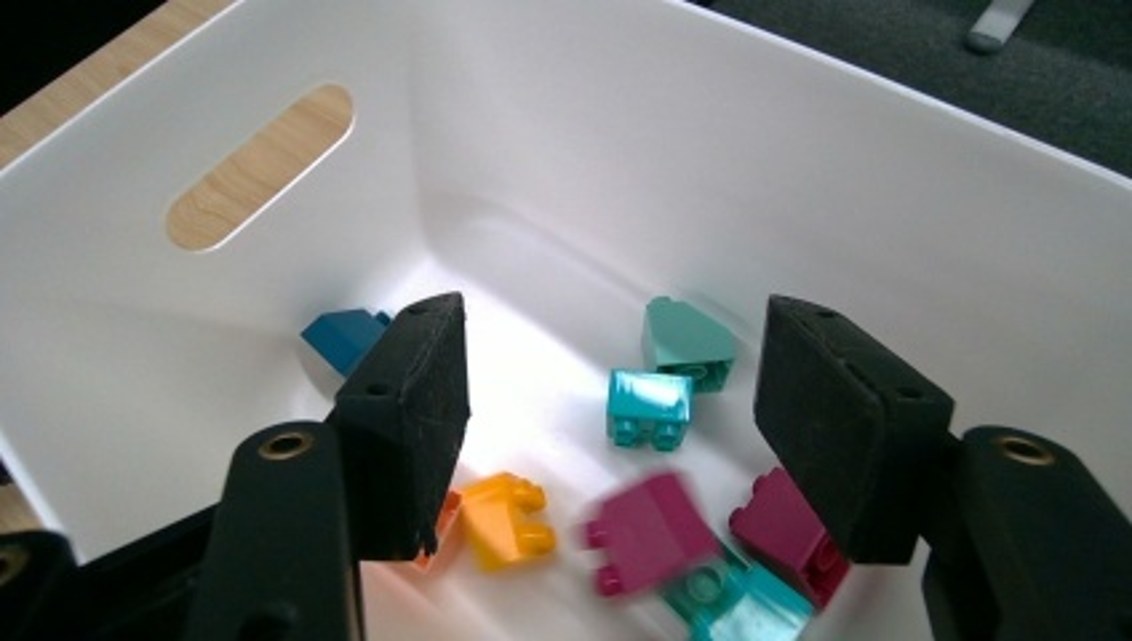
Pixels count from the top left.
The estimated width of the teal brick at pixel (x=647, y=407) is 0.031 metres.
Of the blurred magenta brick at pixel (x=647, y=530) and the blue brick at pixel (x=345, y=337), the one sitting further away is the blue brick.
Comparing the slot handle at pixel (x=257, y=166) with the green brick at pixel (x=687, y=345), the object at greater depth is the slot handle.
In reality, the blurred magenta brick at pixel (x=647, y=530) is 0.036 metres wide.
